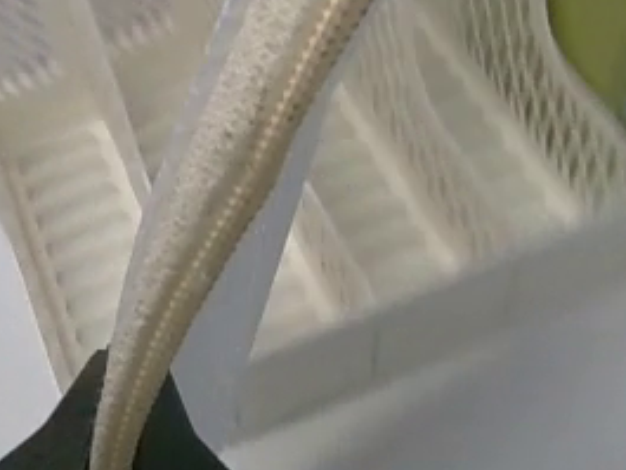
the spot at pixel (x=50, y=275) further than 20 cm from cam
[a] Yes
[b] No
[a]
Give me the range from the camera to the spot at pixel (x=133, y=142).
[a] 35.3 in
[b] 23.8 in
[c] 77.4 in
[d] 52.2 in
[b]
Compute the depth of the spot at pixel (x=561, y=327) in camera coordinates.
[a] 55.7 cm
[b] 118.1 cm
[a]
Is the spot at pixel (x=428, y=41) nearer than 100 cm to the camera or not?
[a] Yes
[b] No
[a]
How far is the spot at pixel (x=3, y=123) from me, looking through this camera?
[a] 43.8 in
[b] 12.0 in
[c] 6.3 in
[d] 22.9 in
[d]
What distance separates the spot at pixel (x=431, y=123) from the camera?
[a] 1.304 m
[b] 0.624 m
[b]
